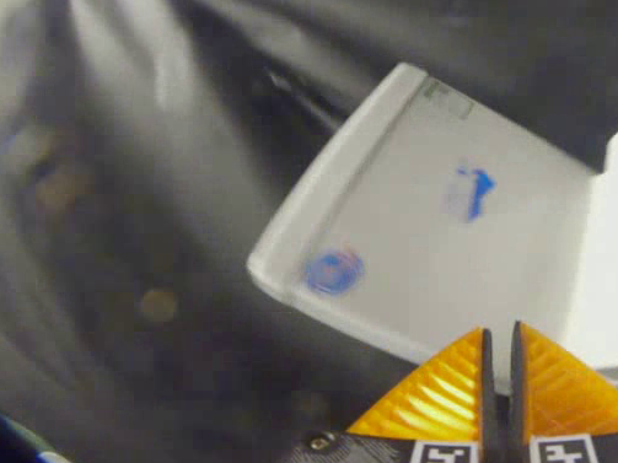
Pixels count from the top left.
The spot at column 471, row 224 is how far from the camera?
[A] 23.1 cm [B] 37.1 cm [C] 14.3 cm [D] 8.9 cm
[B] 37.1 cm

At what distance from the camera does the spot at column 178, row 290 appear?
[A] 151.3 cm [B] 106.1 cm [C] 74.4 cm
[C] 74.4 cm

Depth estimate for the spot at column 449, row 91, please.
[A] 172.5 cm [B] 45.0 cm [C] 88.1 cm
[B] 45.0 cm

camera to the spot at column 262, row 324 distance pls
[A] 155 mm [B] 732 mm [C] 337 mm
[B] 732 mm

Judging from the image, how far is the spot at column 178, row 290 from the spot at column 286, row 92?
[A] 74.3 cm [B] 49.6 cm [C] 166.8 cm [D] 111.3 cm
[B] 49.6 cm

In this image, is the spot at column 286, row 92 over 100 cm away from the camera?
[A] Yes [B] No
[B] No

